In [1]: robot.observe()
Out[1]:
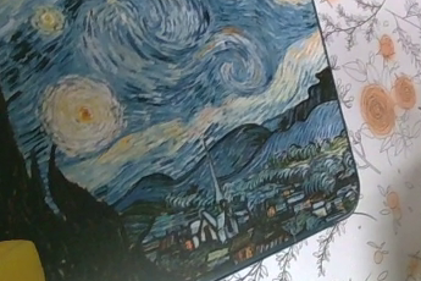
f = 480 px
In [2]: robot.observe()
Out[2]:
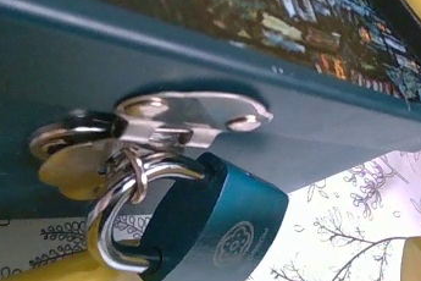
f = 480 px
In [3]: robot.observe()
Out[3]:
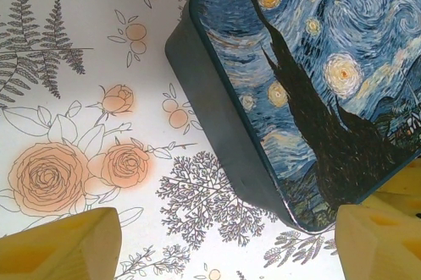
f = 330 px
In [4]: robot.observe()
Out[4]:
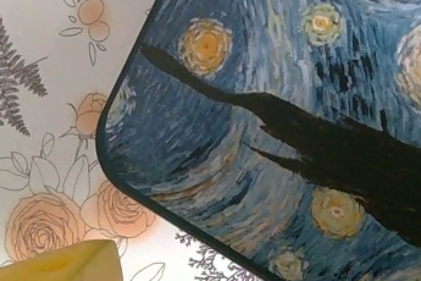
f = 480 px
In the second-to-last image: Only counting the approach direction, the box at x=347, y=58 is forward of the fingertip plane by 4 inches.
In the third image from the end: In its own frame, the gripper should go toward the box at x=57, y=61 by 1 inch left and 2 inches up.
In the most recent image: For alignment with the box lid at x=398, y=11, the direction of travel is right.
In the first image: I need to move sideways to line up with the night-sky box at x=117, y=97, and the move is 2 inches left.
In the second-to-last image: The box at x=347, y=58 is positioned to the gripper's right.
